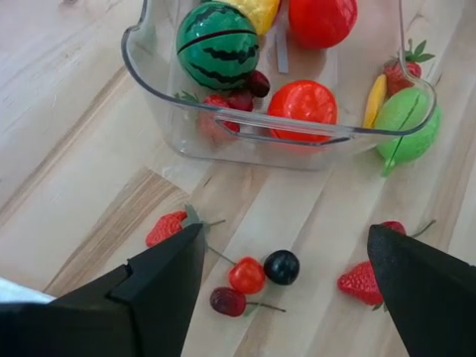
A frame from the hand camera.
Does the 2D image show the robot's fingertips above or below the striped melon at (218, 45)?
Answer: below
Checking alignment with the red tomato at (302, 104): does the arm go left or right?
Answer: right
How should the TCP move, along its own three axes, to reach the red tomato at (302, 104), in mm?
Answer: right by 21, then up by 28, then forward by 140
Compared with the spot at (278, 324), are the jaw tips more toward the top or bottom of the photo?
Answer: top
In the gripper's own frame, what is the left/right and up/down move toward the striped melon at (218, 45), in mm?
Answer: left by 37, then up by 68
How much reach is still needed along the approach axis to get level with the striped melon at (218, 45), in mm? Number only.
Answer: 136
